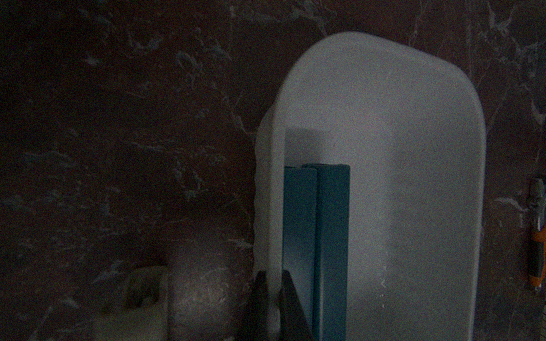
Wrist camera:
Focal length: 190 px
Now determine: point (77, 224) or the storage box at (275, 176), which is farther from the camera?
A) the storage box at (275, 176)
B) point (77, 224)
B
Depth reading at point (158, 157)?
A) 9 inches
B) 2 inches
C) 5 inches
C
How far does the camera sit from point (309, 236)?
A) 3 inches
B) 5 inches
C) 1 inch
B
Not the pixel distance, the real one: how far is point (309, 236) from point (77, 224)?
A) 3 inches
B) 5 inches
B
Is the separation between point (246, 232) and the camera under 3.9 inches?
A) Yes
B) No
B
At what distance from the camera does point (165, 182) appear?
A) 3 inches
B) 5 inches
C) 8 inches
B
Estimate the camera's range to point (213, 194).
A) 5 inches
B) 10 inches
A
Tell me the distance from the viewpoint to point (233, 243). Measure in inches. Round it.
5 inches
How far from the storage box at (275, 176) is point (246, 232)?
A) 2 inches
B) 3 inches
B
